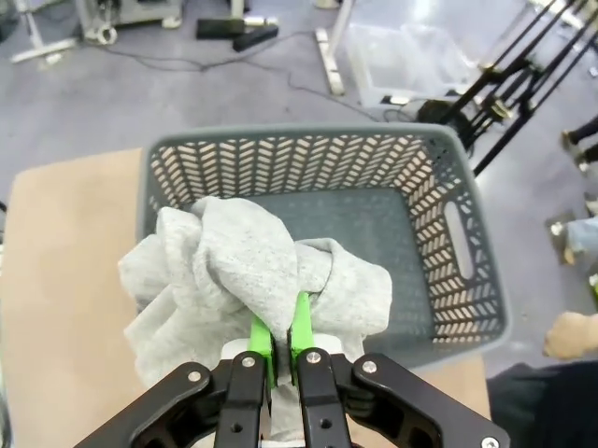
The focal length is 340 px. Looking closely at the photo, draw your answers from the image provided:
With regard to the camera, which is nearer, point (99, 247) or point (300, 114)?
point (99, 247)

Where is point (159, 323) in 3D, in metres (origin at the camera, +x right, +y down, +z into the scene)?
(-0.075, 0.049, 0.169)

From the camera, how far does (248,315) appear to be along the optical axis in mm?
138

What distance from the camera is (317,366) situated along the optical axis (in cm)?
9.7

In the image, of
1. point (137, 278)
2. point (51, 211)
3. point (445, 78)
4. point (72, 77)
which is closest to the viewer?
point (137, 278)

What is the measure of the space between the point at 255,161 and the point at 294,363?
24.7 centimetres

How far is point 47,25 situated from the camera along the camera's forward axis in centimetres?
149.5

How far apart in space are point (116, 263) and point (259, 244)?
0.947 ft

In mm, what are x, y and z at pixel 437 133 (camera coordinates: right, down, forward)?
(143, -102, 320)

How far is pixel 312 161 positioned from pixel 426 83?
1.575 m

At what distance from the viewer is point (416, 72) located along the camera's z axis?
1.653 m

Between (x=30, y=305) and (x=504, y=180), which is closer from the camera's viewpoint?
(x=30, y=305)

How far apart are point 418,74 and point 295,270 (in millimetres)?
1865

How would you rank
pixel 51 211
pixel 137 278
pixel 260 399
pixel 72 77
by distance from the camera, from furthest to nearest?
pixel 72 77
pixel 51 211
pixel 137 278
pixel 260 399

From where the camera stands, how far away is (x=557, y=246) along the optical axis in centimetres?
155.5

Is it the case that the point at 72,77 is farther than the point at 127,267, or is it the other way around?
the point at 72,77

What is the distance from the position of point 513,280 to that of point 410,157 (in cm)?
144.6

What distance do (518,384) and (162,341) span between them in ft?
2.269

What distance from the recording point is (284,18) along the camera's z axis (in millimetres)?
1766

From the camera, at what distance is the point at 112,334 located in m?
0.318

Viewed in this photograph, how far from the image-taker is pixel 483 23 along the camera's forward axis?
2.286 meters

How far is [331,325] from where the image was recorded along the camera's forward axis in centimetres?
14.8

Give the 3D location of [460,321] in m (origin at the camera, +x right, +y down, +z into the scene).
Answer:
(0.171, 0.094, 0.324)
